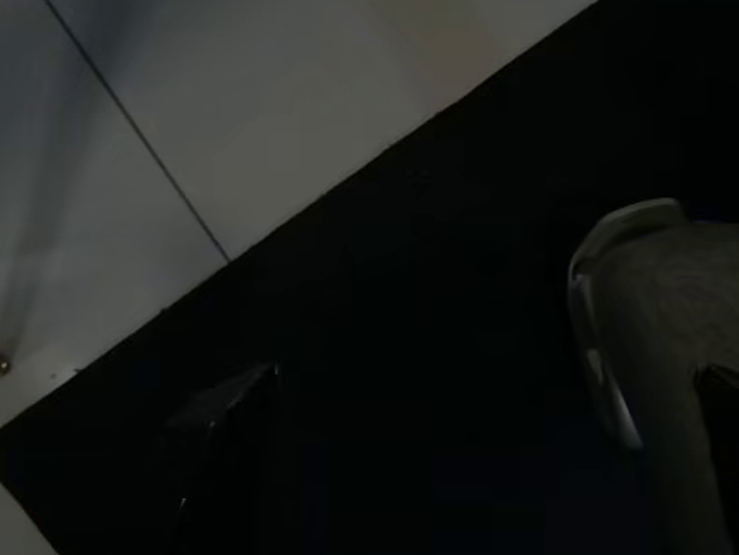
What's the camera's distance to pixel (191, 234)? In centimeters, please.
The depth is 57.0 centimeters.
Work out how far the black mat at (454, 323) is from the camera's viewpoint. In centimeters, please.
I'd estimate 51.3 centimeters.
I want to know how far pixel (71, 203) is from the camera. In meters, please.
The camera is 0.592 meters from pixel (71, 203).
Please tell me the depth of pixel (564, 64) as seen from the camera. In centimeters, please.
The depth is 48.3 centimeters.
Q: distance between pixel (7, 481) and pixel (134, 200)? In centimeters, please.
Straight line: 26.6 centimeters.
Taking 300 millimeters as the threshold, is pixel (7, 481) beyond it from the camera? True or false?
true
